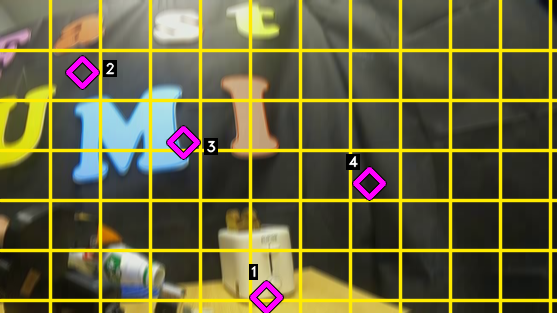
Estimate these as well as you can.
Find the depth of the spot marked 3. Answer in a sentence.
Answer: The camera is 0.774 m from the spot marked 3.
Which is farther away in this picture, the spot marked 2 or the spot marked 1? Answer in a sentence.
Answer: It would be the spot marked 2.
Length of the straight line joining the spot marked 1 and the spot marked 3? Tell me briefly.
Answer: About 0.544 m.
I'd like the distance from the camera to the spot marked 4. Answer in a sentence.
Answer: It's about 0.737 m away.
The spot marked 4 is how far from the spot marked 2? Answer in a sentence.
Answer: It comes to 1.062 m.
